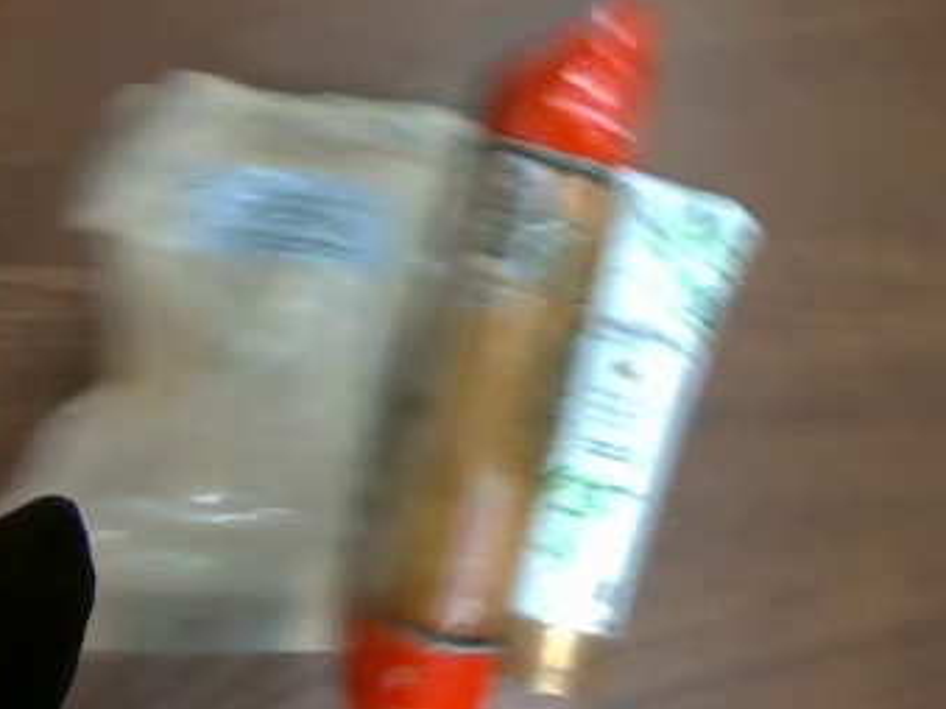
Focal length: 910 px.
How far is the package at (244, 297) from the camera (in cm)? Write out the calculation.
Real size ≈ 21.9 cm
Opposite edges: (150, 647), (299, 95)
Apparent size = √((299 - 150)² + (647 - 95)²) = 572 px
Depth = focal length · real size / apparent size = 910 · 21.9 / 572 = 34.8 cm
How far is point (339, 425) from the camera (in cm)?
35.7
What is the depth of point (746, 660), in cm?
41.4
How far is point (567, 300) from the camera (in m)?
0.34
